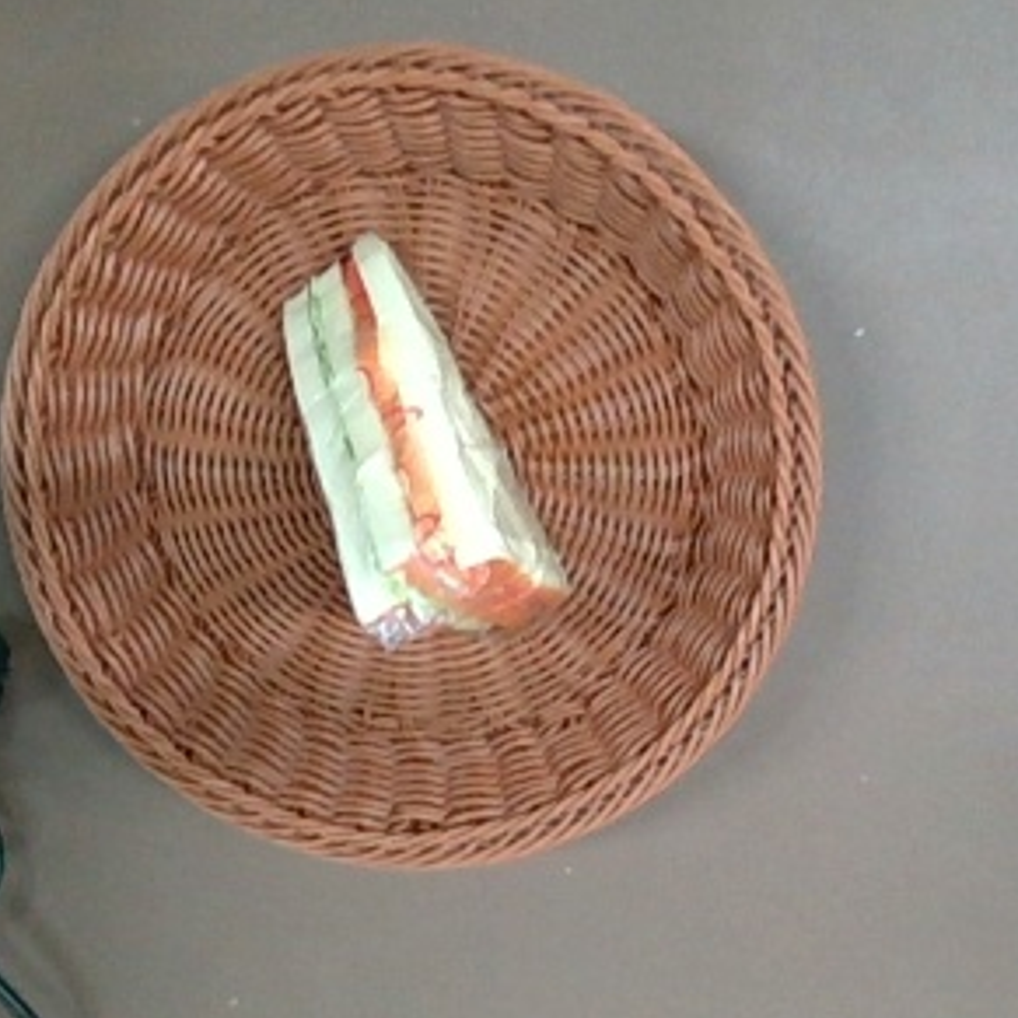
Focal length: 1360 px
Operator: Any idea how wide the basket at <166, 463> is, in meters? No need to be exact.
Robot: roughly 0.29 m
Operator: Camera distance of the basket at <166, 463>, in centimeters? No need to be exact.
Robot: roughly 53 cm
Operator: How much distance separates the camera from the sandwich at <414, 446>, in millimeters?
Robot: roughly 431 mm
